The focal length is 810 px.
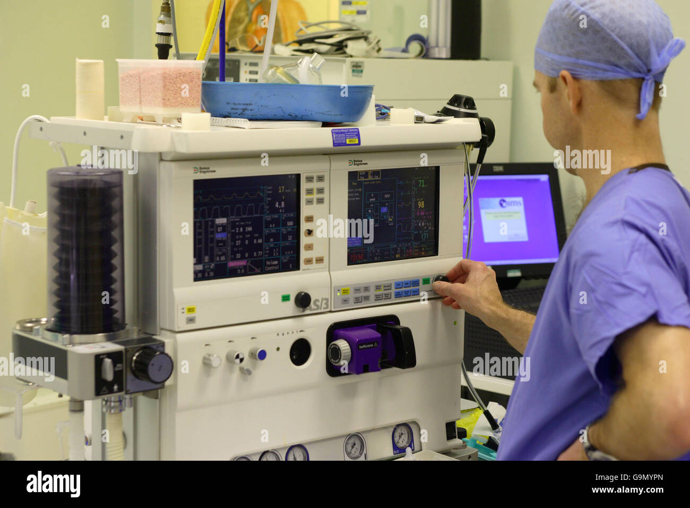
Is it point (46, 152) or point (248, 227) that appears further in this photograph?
point (46, 152)

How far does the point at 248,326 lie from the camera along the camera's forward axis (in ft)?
4.05

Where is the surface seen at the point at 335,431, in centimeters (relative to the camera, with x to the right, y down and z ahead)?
(-2, 30, 135)

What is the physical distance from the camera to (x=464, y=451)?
4.95 ft

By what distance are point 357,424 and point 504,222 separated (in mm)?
1732

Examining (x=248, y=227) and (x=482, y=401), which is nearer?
(x=248, y=227)

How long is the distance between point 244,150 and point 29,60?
164 centimetres

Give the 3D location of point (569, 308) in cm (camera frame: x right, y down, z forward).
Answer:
(30, 7, 106)

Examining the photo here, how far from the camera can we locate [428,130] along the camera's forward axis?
4.53 feet

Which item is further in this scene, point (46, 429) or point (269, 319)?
point (46, 429)

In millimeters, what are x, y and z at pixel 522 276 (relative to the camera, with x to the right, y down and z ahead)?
(655, 81, 2979)

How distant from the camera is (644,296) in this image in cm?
94

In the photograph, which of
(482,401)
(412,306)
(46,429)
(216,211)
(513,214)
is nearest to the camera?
(216,211)

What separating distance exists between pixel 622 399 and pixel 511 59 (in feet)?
8.62

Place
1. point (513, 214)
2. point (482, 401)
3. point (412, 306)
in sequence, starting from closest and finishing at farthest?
point (412, 306) → point (482, 401) → point (513, 214)

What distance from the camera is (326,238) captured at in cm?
132

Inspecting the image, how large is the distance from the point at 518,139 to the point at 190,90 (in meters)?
2.34

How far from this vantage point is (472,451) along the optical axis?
151 centimetres

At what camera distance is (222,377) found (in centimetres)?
121

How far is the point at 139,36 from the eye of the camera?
9.01 ft

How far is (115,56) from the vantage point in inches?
108

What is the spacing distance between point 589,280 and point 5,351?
93 cm
